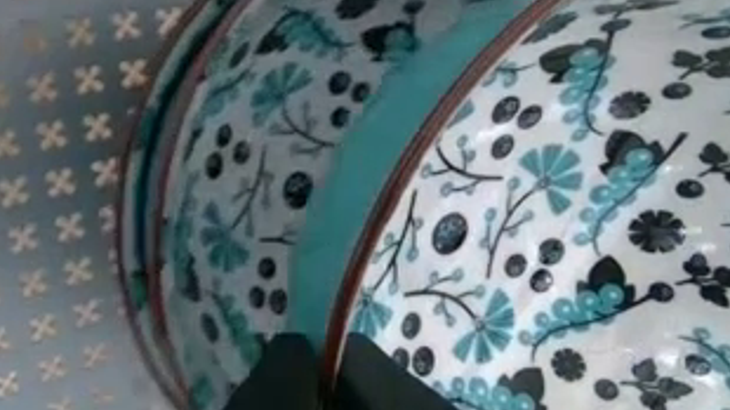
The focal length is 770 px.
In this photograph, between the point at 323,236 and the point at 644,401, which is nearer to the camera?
the point at 323,236

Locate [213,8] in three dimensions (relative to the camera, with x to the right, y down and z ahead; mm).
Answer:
(-28, -36, 138)

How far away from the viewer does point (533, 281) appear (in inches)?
6.83

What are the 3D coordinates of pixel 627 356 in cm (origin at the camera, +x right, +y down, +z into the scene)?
(5.6, 3.3, 17.4)

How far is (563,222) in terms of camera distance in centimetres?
17.3

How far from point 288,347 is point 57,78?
106 mm

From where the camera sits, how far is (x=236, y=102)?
13.2 centimetres

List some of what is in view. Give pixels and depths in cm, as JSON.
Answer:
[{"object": "topmost blue-green bowl", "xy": [604, 213], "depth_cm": 17.5}]

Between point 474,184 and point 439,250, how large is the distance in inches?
0.59

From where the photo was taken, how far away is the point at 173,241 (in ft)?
0.43

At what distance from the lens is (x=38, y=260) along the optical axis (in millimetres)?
173

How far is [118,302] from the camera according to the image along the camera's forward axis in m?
0.19

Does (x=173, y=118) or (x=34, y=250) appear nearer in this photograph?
(x=173, y=118)

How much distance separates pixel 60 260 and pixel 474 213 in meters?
0.10

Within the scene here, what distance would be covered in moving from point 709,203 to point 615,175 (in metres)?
0.02

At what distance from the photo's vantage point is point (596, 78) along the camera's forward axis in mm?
158

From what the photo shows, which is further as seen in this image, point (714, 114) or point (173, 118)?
point (714, 114)

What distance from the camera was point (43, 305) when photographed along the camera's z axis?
176 mm
